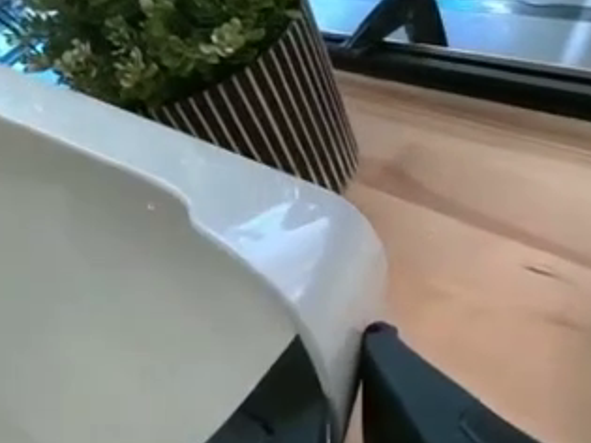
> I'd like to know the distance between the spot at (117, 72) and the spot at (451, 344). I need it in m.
roughly 0.205 m
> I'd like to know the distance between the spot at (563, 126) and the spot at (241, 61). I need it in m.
roughly 0.198 m
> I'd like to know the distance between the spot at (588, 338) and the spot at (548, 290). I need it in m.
roughly 0.032 m
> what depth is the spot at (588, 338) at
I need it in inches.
roughly 10.7 in
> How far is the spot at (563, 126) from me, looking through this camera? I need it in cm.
roughly 36.9 cm
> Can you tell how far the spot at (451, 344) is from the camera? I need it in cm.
roughly 29.5 cm
